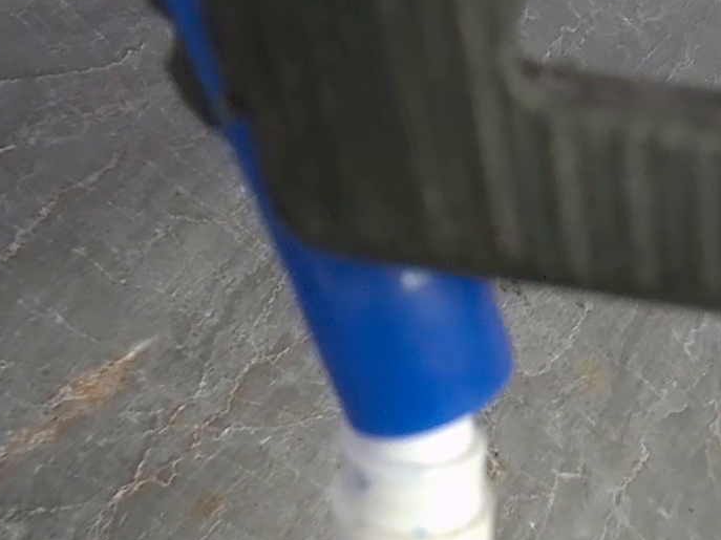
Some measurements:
The distance from the camera to the surface at (32, 217) is 0.24 metres.
The scene depth at the surface at (644, 495) is 0.29 metres.
The camera is separated from the surface at (210, 266) by 0.26 metres.
The straight-line distance between the surface at (208, 536) and the surface at (268, 337) is 0.07 metres.
Seen from the camera, of the surface at (208, 536) and the surface at (268, 337) the further one is the surface at (268, 337).
